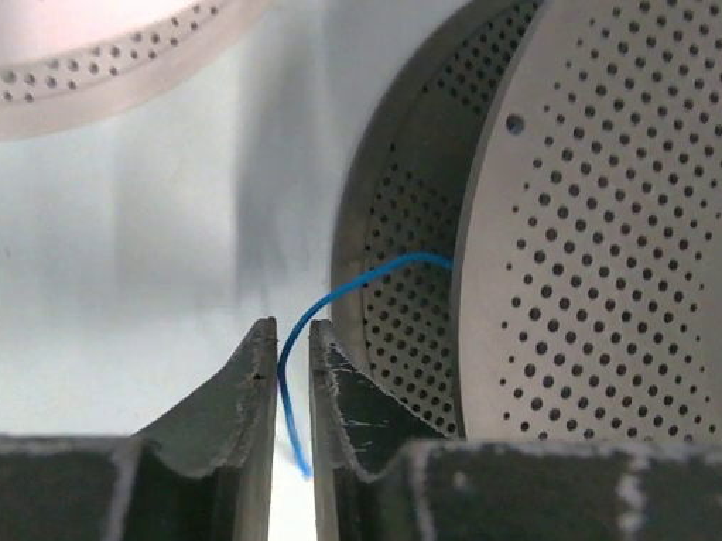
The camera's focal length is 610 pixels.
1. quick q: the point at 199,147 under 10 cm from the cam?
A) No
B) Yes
A
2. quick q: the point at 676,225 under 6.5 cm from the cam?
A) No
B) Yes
A
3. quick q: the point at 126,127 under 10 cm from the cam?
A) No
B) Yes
A
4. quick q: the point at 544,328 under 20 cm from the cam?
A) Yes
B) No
A
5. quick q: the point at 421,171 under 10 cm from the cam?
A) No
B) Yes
A
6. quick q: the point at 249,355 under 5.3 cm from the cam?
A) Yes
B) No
B
